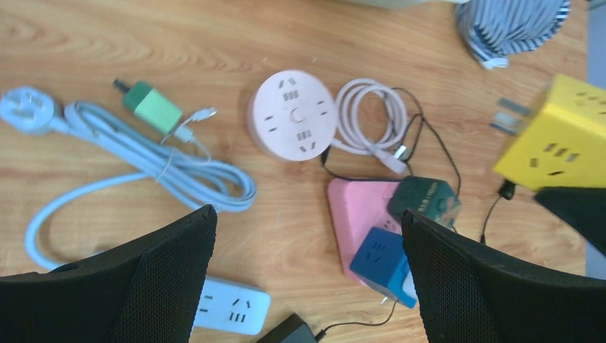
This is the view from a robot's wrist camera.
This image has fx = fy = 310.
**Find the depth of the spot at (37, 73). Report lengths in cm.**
26.4

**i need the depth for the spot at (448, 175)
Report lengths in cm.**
48.3

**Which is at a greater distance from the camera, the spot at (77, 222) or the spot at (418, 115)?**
spot at (418, 115)

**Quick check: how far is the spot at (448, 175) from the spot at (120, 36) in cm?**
46.2

